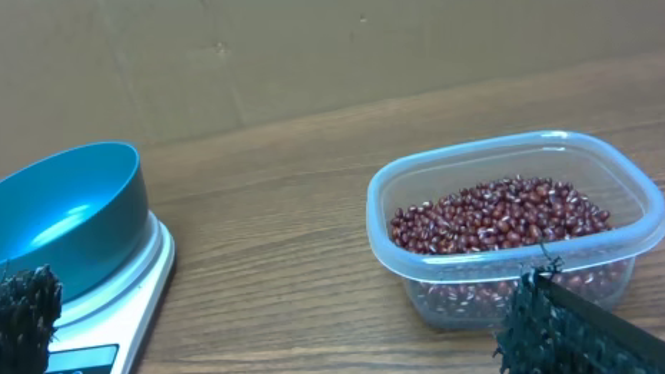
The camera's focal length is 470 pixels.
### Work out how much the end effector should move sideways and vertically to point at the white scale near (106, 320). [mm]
left 138; down 207

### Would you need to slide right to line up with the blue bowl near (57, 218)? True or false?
False

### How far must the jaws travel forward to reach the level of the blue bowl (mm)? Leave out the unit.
296

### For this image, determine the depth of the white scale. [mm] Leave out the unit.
348

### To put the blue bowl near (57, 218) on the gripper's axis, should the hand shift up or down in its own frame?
down

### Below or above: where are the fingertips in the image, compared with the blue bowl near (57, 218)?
Below

